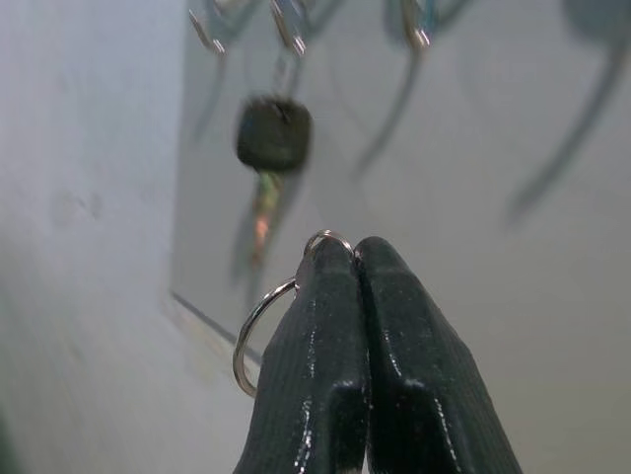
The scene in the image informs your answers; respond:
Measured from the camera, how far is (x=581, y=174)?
0.122 metres

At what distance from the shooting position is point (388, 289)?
0.073 meters

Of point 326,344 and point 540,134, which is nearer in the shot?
point 326,344

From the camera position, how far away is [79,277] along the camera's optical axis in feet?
1.399

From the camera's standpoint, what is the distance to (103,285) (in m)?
0.386

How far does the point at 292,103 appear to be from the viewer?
0.181m

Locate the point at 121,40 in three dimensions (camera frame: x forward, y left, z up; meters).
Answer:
(0.294, 0.143, 0.142)

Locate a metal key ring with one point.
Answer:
(258,331)

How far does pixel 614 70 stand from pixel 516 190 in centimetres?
4.2

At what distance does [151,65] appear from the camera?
0.272m

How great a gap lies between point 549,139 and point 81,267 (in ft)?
1.435

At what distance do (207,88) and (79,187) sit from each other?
0.231 metres

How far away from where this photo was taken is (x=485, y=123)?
0.451ft

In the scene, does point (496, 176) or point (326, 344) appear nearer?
point (326, 344)

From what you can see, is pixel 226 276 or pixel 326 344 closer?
pixel 326 344

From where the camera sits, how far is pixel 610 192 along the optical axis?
119 millimetres

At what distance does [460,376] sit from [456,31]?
12.4 centimetres

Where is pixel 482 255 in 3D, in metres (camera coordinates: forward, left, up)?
(0.144, -0.061, -0.008)
